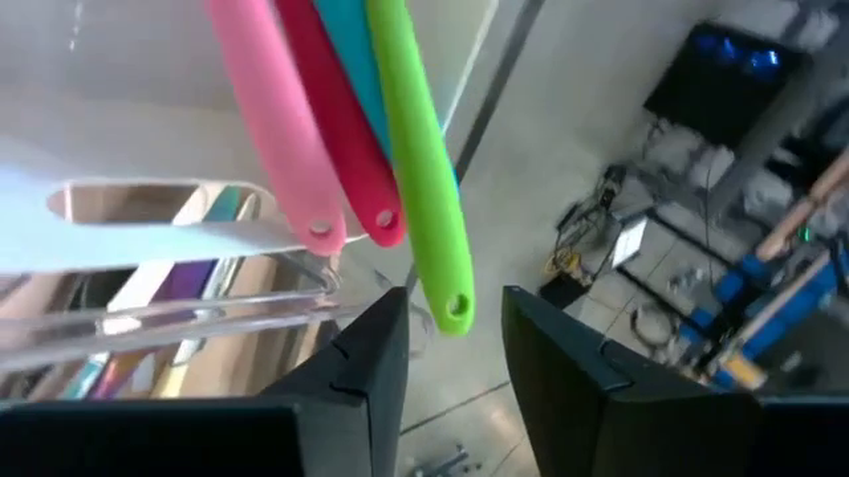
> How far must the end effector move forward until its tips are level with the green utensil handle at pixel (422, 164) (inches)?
0.7in
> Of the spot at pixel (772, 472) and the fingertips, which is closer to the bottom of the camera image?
the spot at pixel (772, 472)
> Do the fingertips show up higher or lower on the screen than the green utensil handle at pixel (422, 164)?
lower
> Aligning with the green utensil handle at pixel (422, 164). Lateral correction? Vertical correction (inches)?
0.4in to the left, 1.3in up
